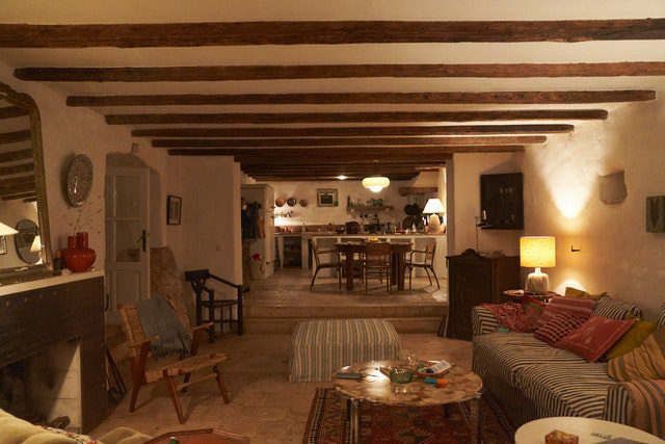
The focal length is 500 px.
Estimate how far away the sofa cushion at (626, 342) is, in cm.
370.5
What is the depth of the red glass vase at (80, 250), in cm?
395.5
